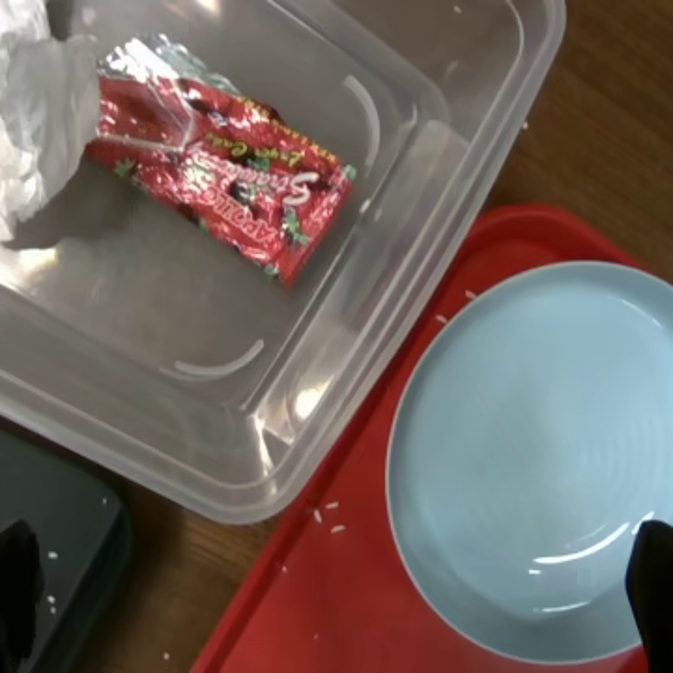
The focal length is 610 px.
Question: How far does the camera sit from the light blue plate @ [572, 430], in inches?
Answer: 11.6 inches

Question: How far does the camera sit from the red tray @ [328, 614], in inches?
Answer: 10.9 inches

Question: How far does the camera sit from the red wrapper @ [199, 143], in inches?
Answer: 9.2 inches

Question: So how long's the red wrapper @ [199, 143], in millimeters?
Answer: 99 millimeters

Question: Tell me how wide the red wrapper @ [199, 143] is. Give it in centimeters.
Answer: 5.0 centimeters

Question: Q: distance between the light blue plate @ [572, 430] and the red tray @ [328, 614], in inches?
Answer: 5.7 inches

